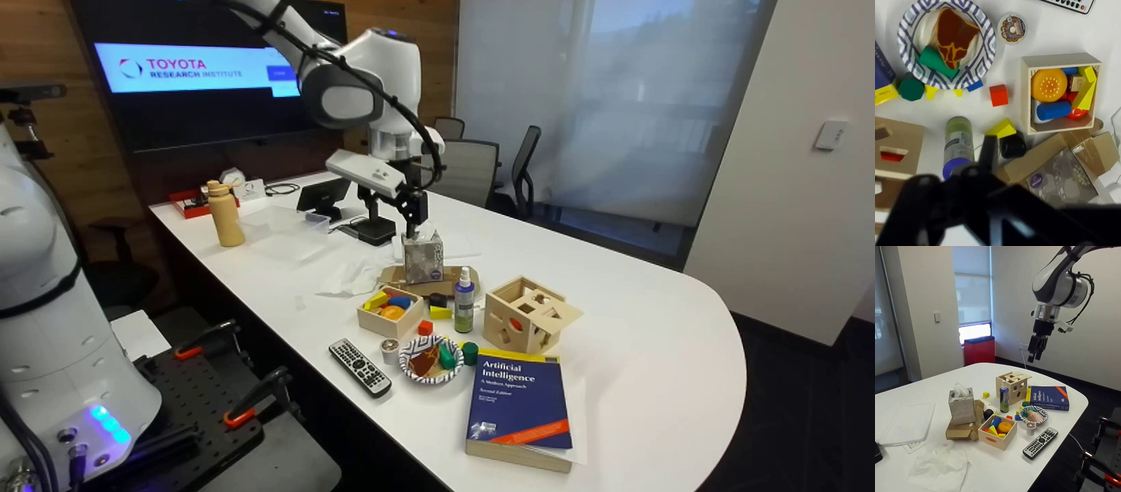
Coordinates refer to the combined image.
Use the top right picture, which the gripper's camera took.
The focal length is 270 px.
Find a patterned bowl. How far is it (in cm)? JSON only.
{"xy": [985, 51], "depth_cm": 45.5}
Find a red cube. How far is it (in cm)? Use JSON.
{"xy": [998, 95], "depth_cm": 49.6}
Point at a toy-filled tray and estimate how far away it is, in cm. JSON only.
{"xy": [1061, 60], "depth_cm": 47.9}
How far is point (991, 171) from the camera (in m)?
0.125
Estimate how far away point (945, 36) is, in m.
0.423
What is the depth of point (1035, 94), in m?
0.483
